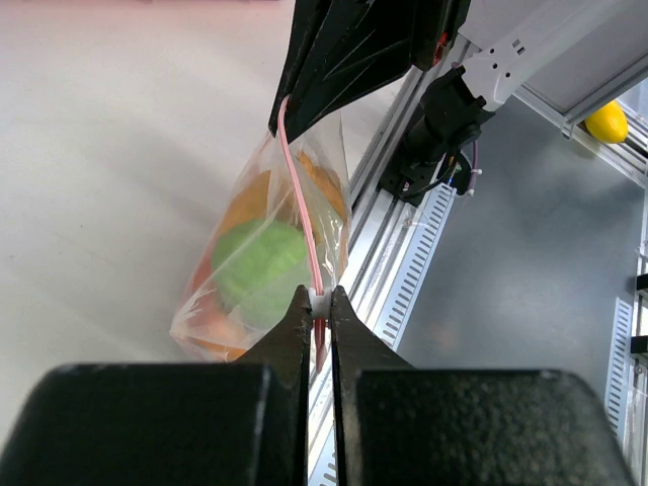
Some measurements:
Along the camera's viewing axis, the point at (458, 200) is 62.0 cm out.
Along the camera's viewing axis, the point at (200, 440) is 3.1 cm out.
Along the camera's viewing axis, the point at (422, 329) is 52.5 cm out.
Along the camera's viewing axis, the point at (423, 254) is 56.5 cm out.
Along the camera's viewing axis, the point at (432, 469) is 3.0 cm out.
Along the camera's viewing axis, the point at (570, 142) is 76.6 cm out.
